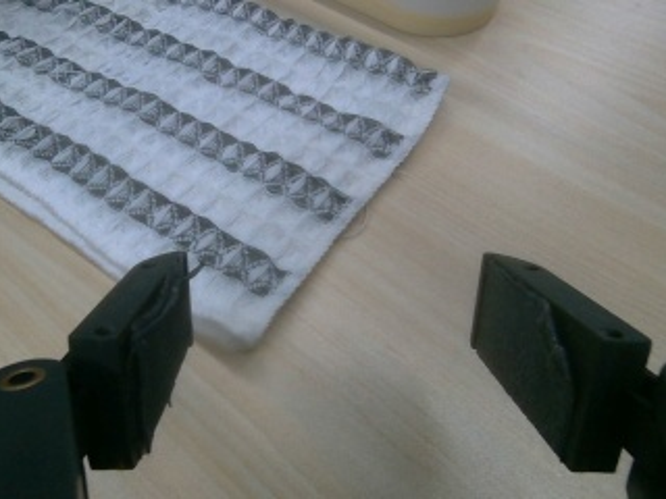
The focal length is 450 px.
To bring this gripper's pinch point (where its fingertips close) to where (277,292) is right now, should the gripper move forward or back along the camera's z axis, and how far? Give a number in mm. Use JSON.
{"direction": "forward", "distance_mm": 29}

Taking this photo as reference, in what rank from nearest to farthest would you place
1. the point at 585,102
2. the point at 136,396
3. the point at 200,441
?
the point at 136,396, the point at 200,441, the point at 585,102

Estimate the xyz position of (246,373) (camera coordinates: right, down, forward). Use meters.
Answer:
(-0.026, 0.037, 0.133)

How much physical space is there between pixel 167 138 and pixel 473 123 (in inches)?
4.88

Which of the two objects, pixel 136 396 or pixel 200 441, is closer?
pixel 136 396

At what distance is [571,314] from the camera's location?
7.5 cm

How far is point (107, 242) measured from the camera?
150mm

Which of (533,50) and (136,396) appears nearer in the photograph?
(136,396)

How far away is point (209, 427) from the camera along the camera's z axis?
12.4cm

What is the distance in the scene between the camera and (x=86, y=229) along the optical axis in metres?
0.153

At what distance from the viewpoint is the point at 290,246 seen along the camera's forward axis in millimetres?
152

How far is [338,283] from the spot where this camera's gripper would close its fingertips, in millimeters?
38

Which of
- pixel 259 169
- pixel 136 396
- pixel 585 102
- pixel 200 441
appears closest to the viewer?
pixel 136 396

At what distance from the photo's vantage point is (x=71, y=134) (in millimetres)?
174

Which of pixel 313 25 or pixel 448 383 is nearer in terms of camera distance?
pixel 448 383

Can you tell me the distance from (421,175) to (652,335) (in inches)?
3.48

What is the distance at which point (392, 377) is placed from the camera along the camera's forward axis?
0.135 m

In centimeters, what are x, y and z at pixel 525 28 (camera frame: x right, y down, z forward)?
(9.2, -10.6, 22.5)

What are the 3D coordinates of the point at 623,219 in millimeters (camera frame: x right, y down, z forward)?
(102, -11, 169)

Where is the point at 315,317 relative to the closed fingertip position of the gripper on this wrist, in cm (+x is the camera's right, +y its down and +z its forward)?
(-0.4, 1.5, 3.1)

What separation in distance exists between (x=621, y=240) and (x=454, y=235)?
57 mm

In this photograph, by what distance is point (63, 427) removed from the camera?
51mm

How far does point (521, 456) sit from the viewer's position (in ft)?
0.415

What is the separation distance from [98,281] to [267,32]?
14.0cm

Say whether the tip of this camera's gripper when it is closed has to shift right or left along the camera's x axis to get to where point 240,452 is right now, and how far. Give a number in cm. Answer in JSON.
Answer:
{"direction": "left", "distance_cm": 2.4}

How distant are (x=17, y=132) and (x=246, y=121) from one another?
94mm

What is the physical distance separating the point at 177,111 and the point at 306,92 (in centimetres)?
5.5
